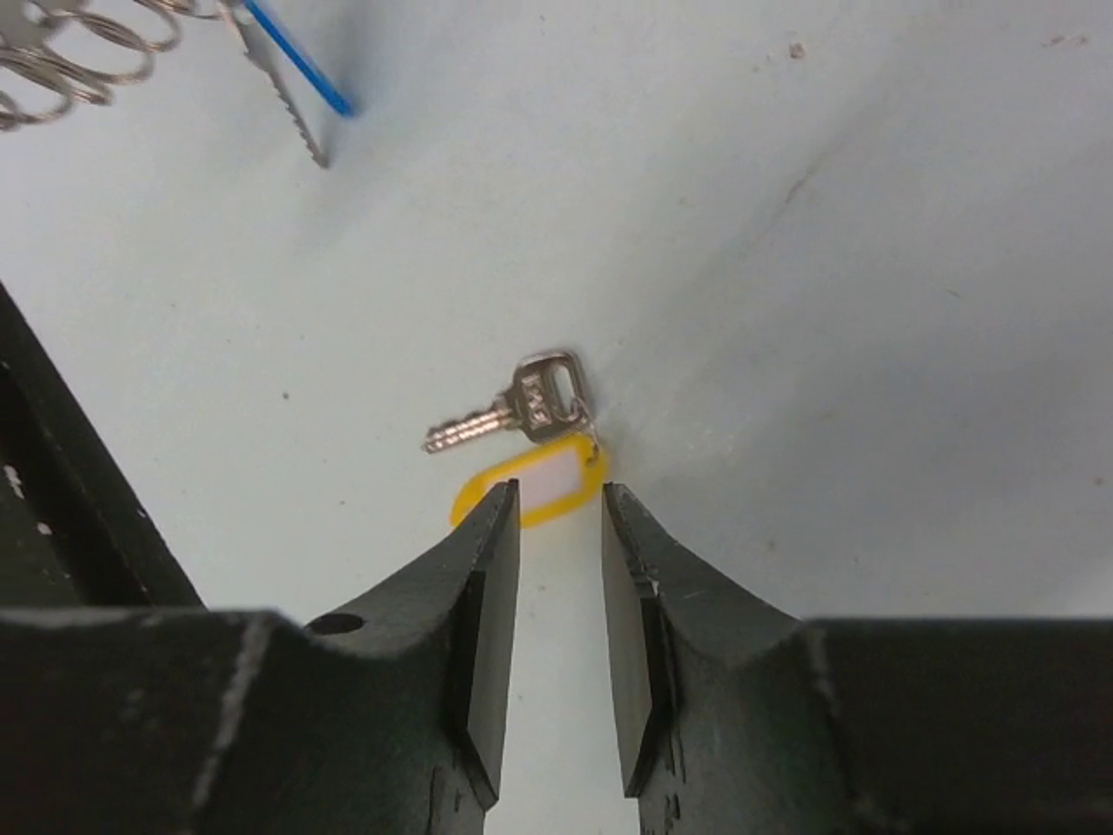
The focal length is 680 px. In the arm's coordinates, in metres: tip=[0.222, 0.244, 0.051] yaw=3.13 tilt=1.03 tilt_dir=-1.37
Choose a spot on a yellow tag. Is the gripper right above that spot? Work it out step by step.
Yellow tag: at (559, 474)
Spot straight below the gripper: (608, 498)
Gap right in the image ≈ -0.014 m
Gap up in the image ≈ 0.007 m
Image right, in the arm's axes = (cos(yaw), sin(yaw)) = (cos(3.13), sin(3.13)) = (-1.000, 0.012)
Image up, in the arm's axes = (-sin(yaw), cos(yaw)) = (-0.012, -1.000)
Move = gap right * image right + gap up * image up = -0.014 * (-1.000, 0.012) + 0.007 * (-0.012, -1.000) = (0.014, -0.007) m
Target = tip + move = (0.222, 0.244) + (0.014, -0.007) = (0.236, 0.237) m
Length of the move = sqrt(0.014^2 + (-0.007)^2) = 0.016 m
Lined up (within 0.02 m)? 0.016 < 0.02, so yes
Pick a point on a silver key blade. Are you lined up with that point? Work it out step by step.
Silver key blade: at (253, 39)
Spot straight below the gripper: (608, 498)
Gap right in the image ≈ -0.124 m
Gap up in the image ≈ 0.161 m
Image right, in the arm's axes = (cos(yaw), sin(yaw)) = (cos(3.13), sin(3.13)) = (-1.000, 0.012)
Image up, in the arm's axes = (-sin(yaw), cos(yaw)) = (-0.012, -1.000)
Move = gap right * image right + gap up * image up = -0.124 * (-1.000, 0.012) + 0.161 * (-0.012, -1.000) = (0.122, -0.162) m
Target = tip + move = (0.222, 0.244) + (0.122, -0.162) = (0.344, 0.082) m
Length of the move = sqrt(0.122^2 + (-0.162)^2) = 0.203 m
Lined up (within 0.02 m)? 0.203 >= 0.02, so no
